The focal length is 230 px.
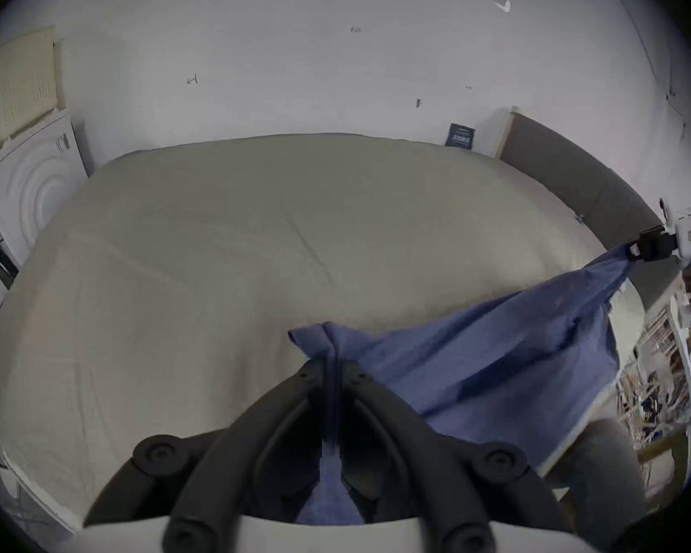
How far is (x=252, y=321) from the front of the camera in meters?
0.27

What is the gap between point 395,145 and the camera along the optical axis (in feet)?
2.71

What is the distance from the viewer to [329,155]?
25.45 inches

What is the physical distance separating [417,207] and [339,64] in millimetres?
729

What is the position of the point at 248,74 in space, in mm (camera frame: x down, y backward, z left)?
(-774, -619, 363)

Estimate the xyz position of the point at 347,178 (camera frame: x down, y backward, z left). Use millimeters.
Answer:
(-240, -542, -6)

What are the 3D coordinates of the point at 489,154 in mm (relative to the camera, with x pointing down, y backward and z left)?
(-726, -1121, -884)

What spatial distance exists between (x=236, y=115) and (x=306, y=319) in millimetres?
924

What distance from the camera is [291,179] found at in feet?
1.66

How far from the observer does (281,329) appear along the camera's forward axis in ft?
0.87

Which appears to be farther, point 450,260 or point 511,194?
point 511,194

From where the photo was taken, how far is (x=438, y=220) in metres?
0.47

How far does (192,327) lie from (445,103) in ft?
4.24

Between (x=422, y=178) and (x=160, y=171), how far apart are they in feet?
2.57

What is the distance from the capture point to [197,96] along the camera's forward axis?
2.015 ft

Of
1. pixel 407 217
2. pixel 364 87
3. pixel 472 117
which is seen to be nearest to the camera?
pixel 407 217

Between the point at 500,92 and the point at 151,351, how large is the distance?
65.24 inches

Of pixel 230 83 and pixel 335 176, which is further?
pixel 230 83

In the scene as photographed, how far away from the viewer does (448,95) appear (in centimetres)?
83.7

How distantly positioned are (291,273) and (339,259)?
0.251ft

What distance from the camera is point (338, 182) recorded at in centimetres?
51.9

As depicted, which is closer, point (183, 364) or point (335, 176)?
point (183, 364)

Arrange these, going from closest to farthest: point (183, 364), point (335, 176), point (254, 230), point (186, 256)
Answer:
point (183, 364) → point (186, 256) → point (254, 230) → point (335, 176)
